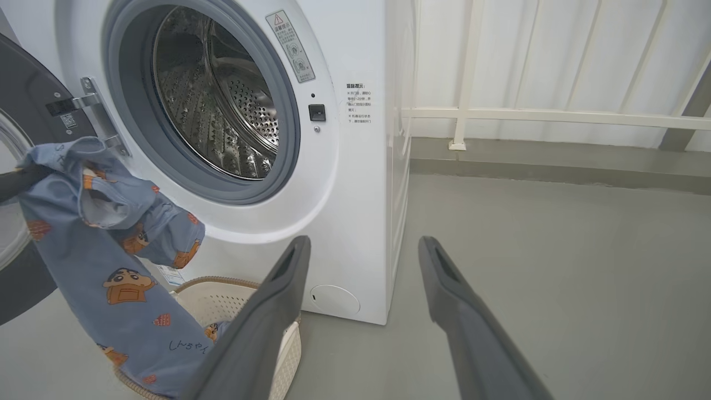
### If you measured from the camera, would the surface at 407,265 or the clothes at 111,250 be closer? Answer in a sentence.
When the surface at 407,265 and the clothes at 111,250 are compared by distance to the camera, the closer is the clothes at 111,250.

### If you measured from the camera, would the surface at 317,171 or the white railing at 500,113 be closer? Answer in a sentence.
When the surface at 317,171 and the white railing at 500,113 are compared by distance to the camera, the closer is the surface at 317,171.

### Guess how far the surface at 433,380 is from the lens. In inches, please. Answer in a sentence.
The depth of the surface at 433,380 is 19 inches.

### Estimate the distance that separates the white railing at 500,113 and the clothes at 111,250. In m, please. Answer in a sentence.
Going straight from the white railing at 500,113 to the clothes at 111,250 covers 1.18 meters.

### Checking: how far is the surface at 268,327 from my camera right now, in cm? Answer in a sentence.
The estimated depth of the surface at 268,327 from the camera is 7 centimeters.

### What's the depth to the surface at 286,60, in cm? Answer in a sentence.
The distance from the camera to the surface at 286,60 is 33 centimeters.

